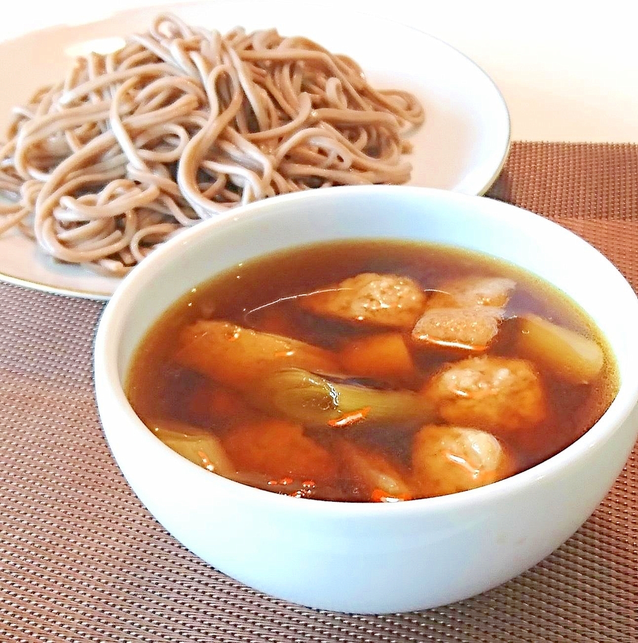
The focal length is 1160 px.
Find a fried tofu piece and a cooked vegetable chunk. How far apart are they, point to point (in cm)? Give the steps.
Fried tofu piece: at (245, 353), depth: about 29.0 cm
Cooked vegetable chunk: at (336, 402), depth: about 27.5 cm
Gap across the image: about 2.5 cm
Depth gap = 29.0 - 27.5 = 1.5 cm
Total distance = sqrt(gap across the image^2 + depth gap^2) = sqrt(2.5^2 + 1.5^2) = 2.9 cm
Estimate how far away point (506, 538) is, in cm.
23.6
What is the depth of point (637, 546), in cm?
29.2
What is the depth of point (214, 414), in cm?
27.4
